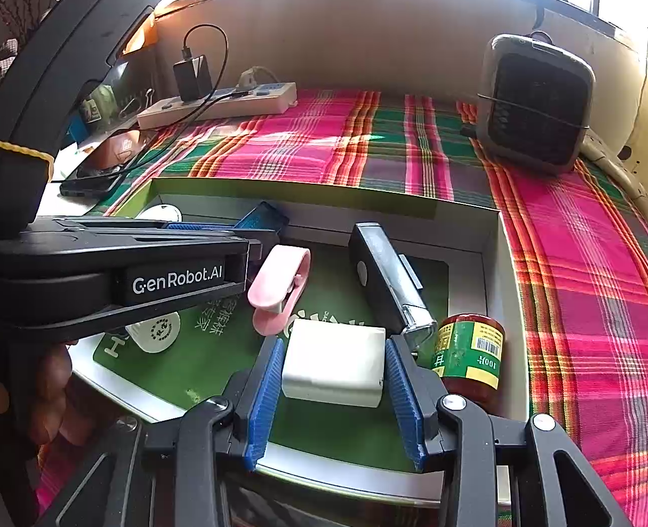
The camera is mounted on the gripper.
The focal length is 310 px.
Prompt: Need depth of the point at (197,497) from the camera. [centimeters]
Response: Maybe 4.5 centimeters.

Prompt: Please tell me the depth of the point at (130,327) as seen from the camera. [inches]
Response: About 5.1 inches.

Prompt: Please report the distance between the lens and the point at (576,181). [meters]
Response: Maybe 0.251 meters.

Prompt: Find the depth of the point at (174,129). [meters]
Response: The camera is 0.379 meters from the point at (174,129).

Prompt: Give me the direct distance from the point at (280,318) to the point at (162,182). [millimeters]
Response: Around 148 millimeters, point to point.

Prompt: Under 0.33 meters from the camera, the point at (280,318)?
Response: Yep

